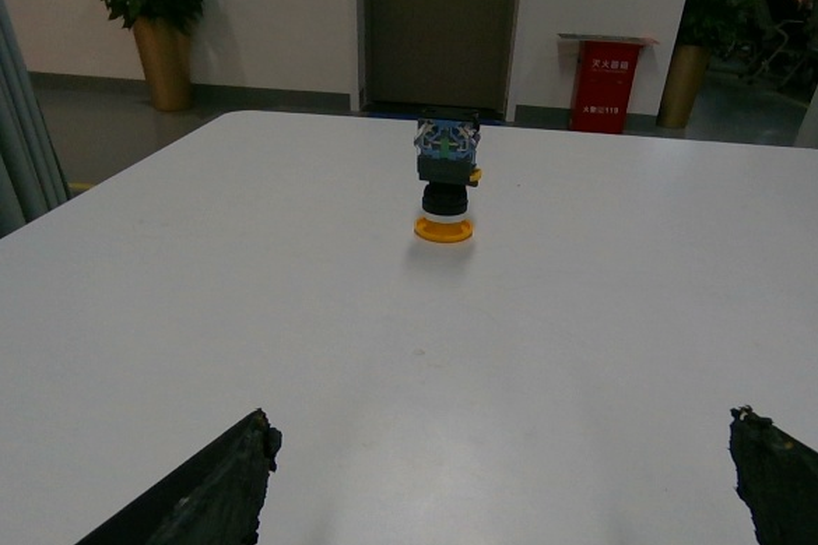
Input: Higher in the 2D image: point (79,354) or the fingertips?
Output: point (79,354)
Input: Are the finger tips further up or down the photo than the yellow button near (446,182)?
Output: down
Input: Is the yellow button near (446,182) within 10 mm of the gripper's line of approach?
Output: no
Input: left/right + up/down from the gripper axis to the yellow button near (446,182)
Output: left: 9 mm / down: 31 mm
